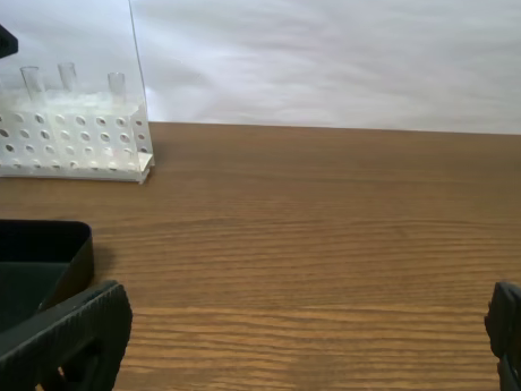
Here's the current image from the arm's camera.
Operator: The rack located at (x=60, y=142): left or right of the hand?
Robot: left
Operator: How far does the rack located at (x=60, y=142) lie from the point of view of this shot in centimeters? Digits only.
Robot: 42
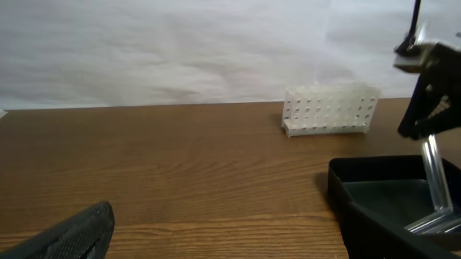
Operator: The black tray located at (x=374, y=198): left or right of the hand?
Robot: right
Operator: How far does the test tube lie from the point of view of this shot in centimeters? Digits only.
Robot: 27
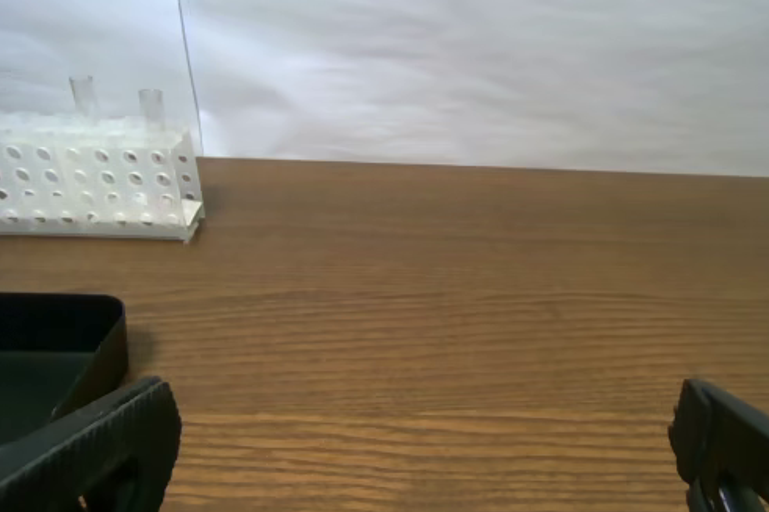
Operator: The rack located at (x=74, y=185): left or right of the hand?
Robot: left
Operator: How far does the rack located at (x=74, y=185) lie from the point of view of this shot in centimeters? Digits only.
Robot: 42
